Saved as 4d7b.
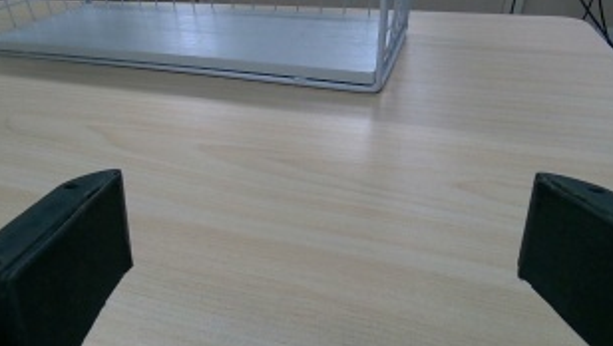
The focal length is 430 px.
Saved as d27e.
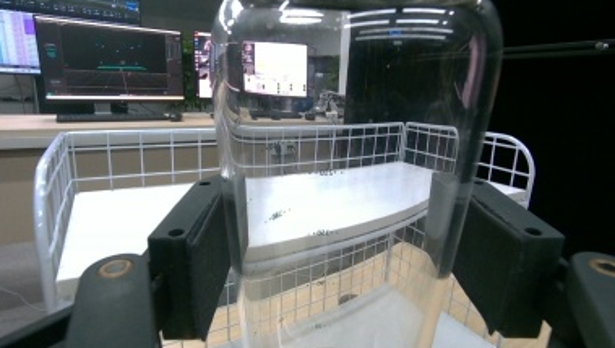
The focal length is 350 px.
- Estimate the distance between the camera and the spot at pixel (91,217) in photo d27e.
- 242 mm
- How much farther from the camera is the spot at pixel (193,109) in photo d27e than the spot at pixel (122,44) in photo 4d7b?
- 1606 mm
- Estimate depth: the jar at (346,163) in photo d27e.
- 67 mm
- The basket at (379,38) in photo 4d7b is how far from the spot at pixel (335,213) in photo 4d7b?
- 143 mm
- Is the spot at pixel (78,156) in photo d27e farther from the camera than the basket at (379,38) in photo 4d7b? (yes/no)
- yes
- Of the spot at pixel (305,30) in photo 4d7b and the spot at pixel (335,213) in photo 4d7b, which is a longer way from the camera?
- the spot at pixel (305,30) in photo 4d7b
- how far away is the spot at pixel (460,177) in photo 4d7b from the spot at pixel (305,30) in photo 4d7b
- 255 mm
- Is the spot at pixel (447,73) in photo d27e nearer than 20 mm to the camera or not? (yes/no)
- no
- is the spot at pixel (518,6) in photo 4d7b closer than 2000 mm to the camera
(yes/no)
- yes
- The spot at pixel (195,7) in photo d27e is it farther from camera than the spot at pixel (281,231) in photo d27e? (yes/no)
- yes
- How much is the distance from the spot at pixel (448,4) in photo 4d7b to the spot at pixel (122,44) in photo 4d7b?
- 1383 mm
